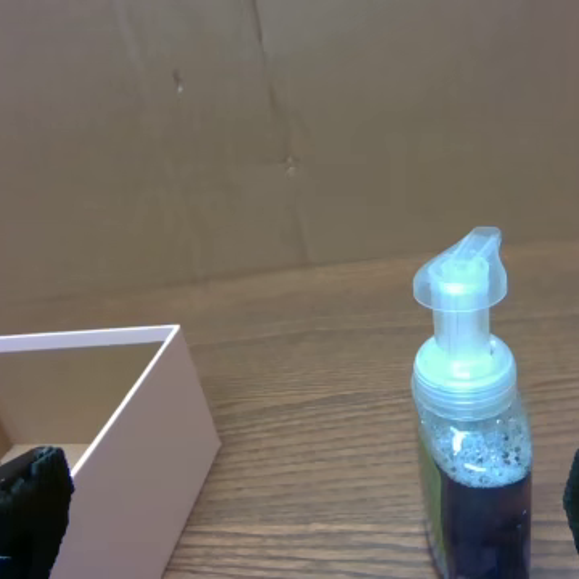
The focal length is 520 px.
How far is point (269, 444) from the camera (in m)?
0.375
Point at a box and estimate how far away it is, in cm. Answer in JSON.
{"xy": [92, 393], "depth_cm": 38.3}
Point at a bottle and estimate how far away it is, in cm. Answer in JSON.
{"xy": [473, 425], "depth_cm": 20.3}
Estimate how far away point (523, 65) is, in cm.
51.5
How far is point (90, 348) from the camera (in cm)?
36.2
